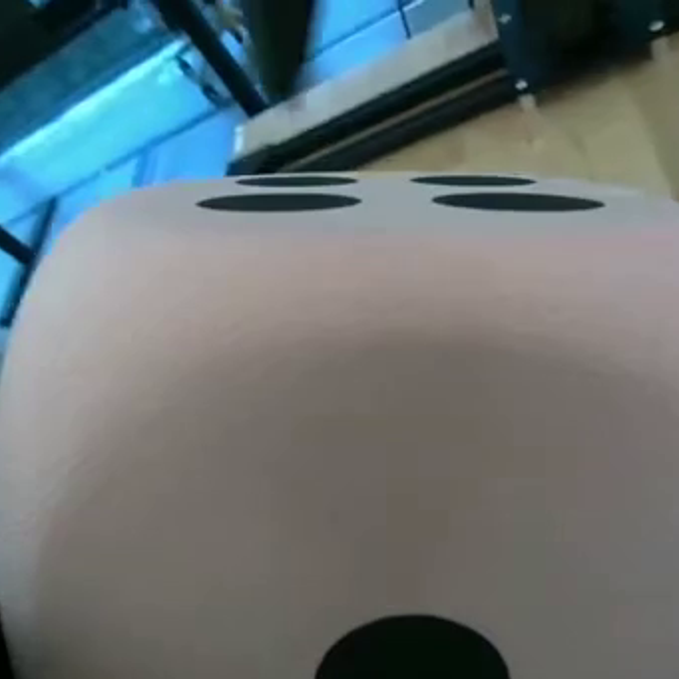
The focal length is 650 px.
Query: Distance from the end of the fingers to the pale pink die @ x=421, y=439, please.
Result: 0.059 m
